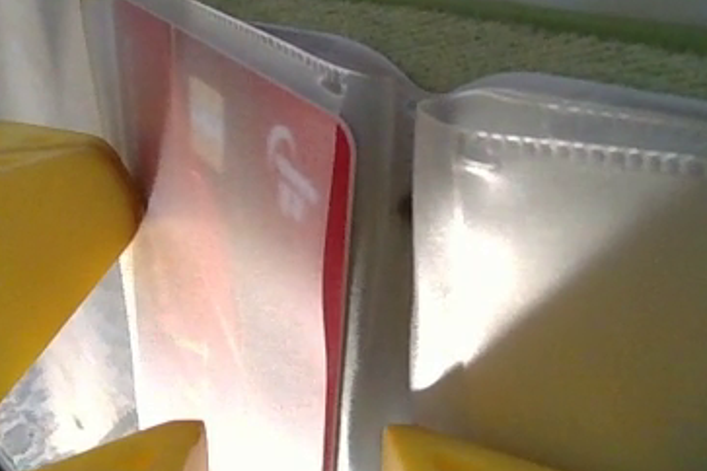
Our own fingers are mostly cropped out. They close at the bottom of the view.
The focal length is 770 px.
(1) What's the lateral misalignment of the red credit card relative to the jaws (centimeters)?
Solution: left 0.7
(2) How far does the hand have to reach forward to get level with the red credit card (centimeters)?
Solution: 2.6
